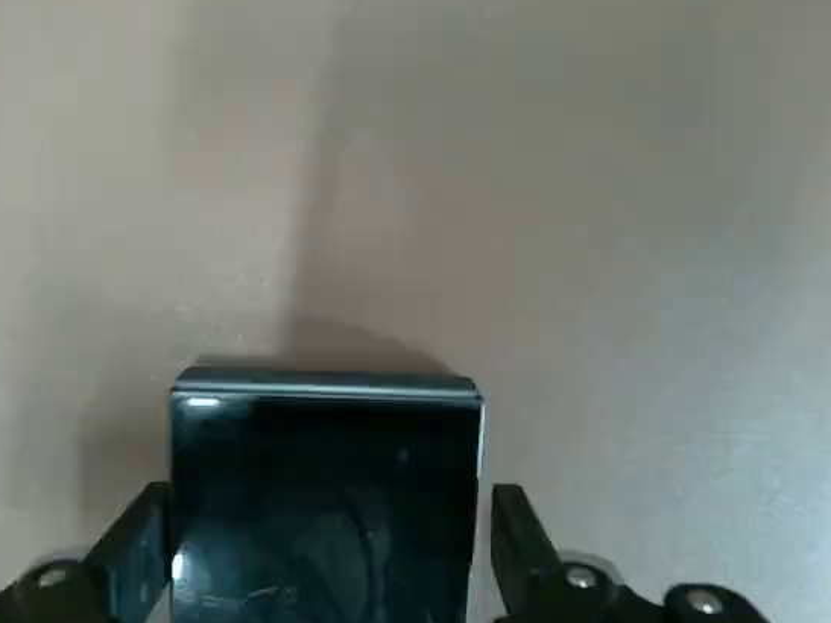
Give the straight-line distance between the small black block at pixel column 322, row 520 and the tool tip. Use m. 0.021 meters
